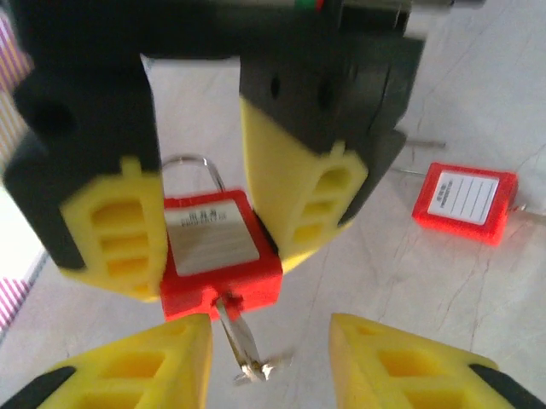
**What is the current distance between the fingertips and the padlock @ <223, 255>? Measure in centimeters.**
2.9cm

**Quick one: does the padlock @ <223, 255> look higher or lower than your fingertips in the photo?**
higher

